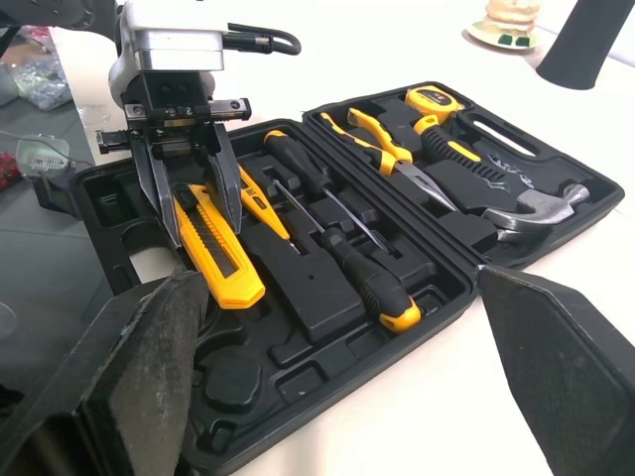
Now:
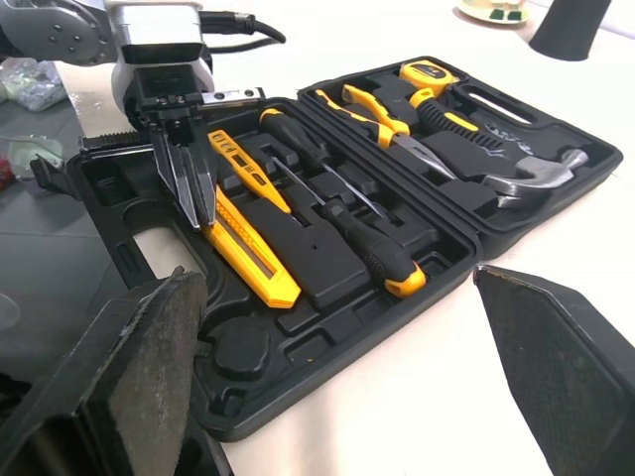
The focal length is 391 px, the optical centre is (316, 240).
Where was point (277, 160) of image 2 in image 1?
[278, 183]
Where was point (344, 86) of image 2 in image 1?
[350, 110]
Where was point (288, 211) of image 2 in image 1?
[287, 237]
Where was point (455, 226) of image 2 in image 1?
[453, 261]
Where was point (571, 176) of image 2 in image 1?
[571, 212]
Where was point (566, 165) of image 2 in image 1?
[566, 200]
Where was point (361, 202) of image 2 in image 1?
[360, 231]
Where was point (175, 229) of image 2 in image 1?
[172, 250]
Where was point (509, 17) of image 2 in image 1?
[517, 43]
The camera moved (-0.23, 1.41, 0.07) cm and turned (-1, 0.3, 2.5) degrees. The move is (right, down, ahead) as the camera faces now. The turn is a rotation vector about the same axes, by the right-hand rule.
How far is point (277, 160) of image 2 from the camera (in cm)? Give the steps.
Same point in image 1: (278, 183)
Lens distortion: small
Without the rotation = (278, 183) rotated by (1, -0.3, -2.5) degrees = (273, 178)
Disparity in y = 178 - 160 = 18 px
Pixels from centre = 178 - 240 = -62 px
Depth = (focal length × move down - pixels from centre × move ahead) / disparity = (391 × 1.41 - (-62) × 0.07) / 18 = (551.31 - (-4.34)) / 18 = 555.65 / 18 = 30.9 cm
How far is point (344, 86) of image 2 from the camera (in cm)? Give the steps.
Same point in image 1: (350, 110)
Lens distortion: small
Without the rotation = (350, 110) rotated by (1, -0.3, -2.5) degrees = (342, 101)
Disparity in y = 101 - 86 = 15 px
Pixels from centre = 101 - 240 = -139 px
Depth = (focal length × move down - pixels from centre × move ahead) / disparity = (391 × 1.41 - (-139) × 0.07) / 15 = (551.31 - (-9.73)) / 15 = 561.04 / 15 = 37.4 cm
